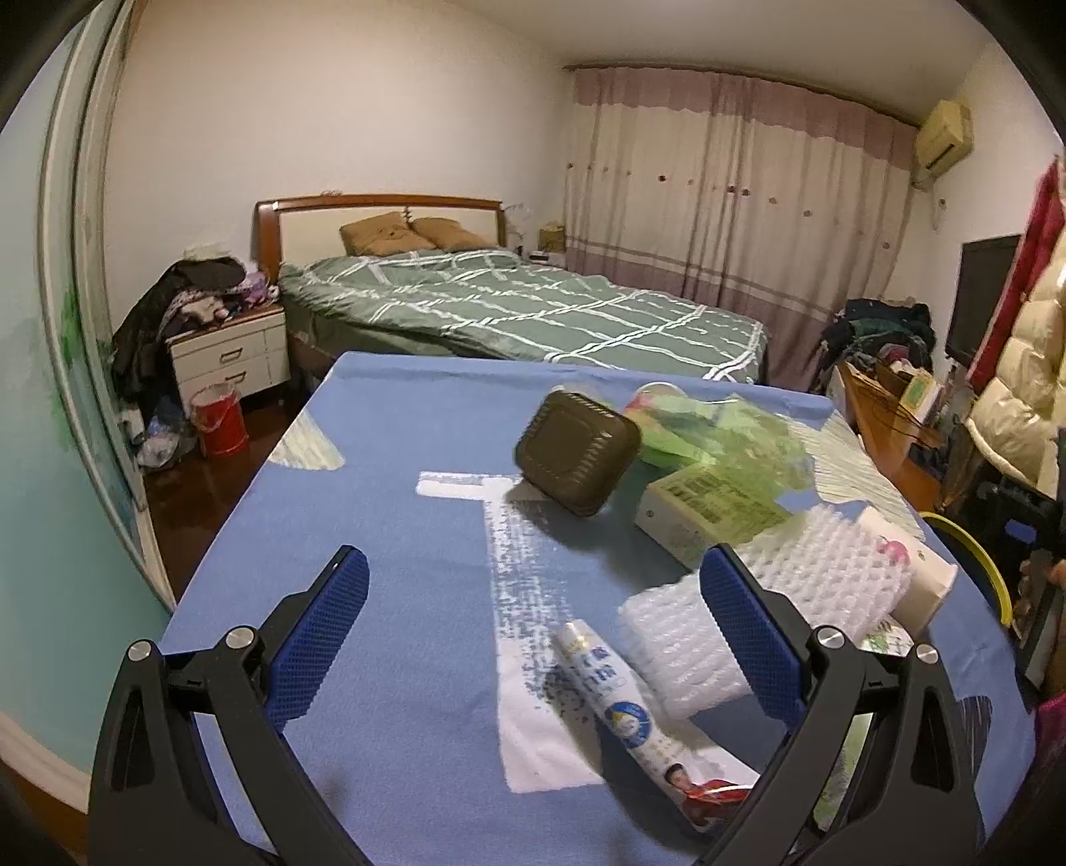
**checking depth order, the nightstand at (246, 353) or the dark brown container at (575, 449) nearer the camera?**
The dark brown container is closest.

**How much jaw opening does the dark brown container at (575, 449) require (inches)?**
Close to 2.7 in.

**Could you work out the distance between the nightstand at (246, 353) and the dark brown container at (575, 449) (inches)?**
Straight line: 72.2 in.

